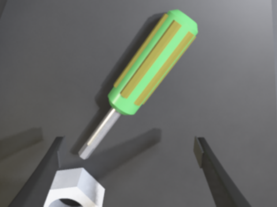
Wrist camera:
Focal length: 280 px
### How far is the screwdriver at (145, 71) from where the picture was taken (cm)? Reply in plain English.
The z-distance from the camera to the screwdriver at (145, 71) is 14.2 cm.

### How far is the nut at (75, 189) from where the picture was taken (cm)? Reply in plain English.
The z-distance from the camera to the nut at (75, 189) is 16.7 cm.

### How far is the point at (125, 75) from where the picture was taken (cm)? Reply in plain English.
The z-distance from the camera to the point at (125, 75) is 14.9 cm.

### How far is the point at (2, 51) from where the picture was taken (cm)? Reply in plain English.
The z-distance from the camera to the point at (2, 51) is 15.7 cm.

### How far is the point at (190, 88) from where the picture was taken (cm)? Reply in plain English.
The z-distance from the camera to the point at (190, 88) is 16.6 cm.

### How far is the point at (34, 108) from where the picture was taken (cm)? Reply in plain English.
The z-distance from the camera to the point at (34, 108) is 17.0 cm.

